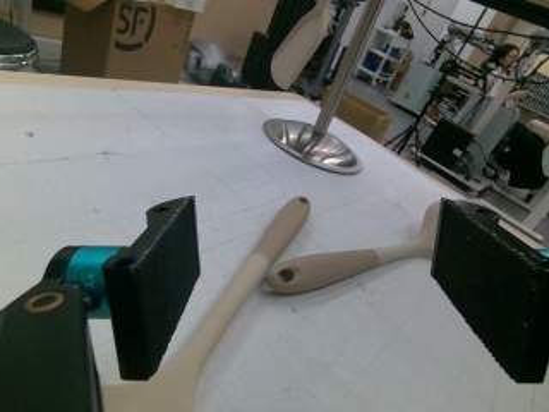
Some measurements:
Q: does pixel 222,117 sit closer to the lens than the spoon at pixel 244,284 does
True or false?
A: false
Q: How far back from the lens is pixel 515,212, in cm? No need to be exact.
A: 308 centimetres
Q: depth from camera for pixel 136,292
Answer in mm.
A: 70 millimetres
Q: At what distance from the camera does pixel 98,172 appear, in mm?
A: 285 millimetres
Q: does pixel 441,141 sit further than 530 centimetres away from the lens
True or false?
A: false
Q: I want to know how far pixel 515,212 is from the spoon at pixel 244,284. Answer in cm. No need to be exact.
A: 351 centimetres
